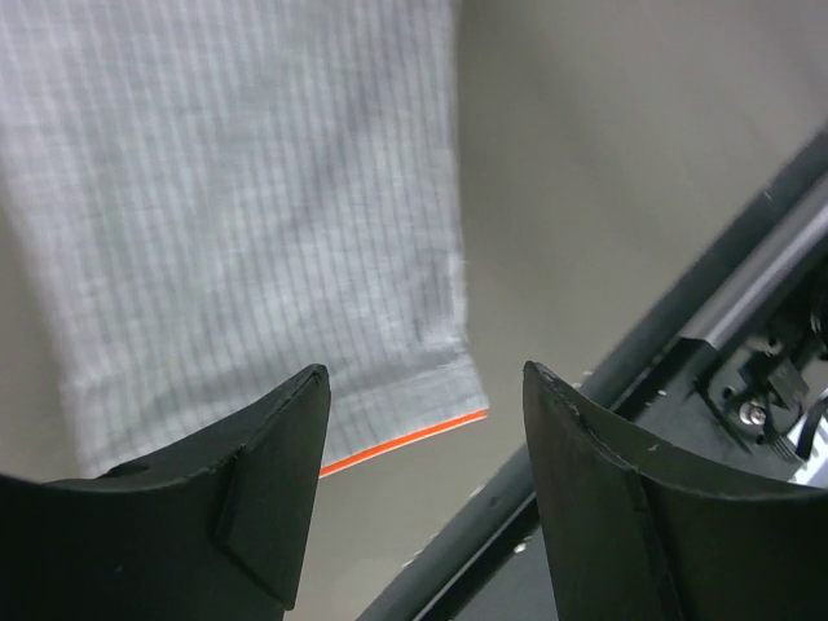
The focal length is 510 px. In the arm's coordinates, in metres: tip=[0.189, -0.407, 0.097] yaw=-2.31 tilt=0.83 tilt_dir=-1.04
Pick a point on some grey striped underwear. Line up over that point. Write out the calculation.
Grey striped underwear: pixel (228, 174)
Where the gripper would land: (370, 339)
Error right in the image ~ -0.058 m
Error up in the image ~ 0.069 m
Image right, in the arm's axes = (cos(yaw), sin(yaw)) = (cos(-2.31), sin(-2.31)) = (-0.674, -0.739)
Image up, in the arm's axes = (-sin(yaw), cos(yaw)) = (0.739, -0.674)
Move = error right * image right + error up * image up = -0.058 * (-0.674, -0.739) + 0.069 * (0.739, -0.674) = (0.090, -0.004) m
New position = tip + move = (0.189, -0.407) + (0.090, -0.004) = (0.279, -0.411) m
Distance to move = sqrt(0.090**2 + (-0.004)**2) = 0.090 m
Lined up to begin with (within 0.02 m)? 0.090 >= 0.02, so no
